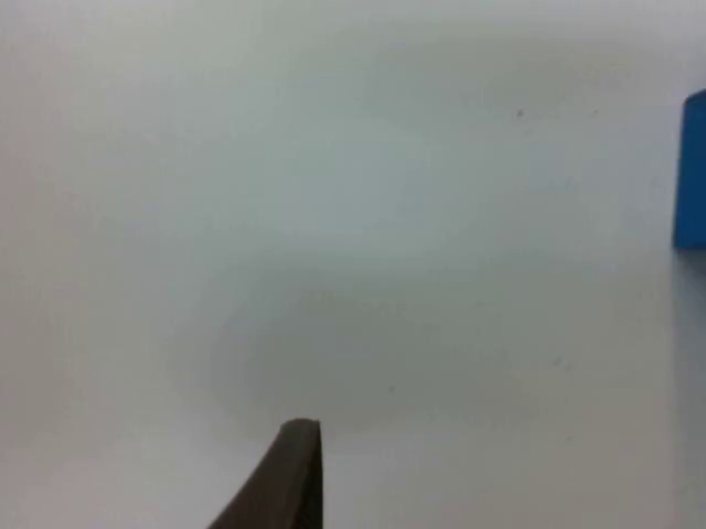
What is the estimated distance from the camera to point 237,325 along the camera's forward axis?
0.643ft

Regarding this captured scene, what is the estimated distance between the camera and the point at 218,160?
19.5 cm

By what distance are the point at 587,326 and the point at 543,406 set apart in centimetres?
3.0

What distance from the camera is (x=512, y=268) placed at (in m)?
0.213

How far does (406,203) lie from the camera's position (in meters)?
0.206

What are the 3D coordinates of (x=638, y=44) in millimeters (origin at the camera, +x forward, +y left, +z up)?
(222, -94, 78)

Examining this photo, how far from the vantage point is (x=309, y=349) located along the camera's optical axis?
0.200 metres

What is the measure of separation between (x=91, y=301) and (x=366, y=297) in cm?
7.9

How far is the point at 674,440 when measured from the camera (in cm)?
22.5

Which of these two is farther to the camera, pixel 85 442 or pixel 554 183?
pixel 554 183

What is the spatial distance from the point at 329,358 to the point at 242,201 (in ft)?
0.175

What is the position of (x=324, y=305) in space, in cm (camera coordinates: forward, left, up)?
(20.1, 0.8, -0.7)

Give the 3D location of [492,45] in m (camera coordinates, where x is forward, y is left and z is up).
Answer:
(0.212, -0.044, 0.075)

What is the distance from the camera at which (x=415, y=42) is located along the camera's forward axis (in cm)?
20.7

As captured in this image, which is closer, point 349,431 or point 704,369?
point 349,431

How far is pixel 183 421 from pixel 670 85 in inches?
7.42

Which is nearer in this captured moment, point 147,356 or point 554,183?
point 147,356

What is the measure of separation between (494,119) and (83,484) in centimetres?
16.2

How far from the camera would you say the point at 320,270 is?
0.201 m

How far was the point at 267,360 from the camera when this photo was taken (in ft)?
0.649
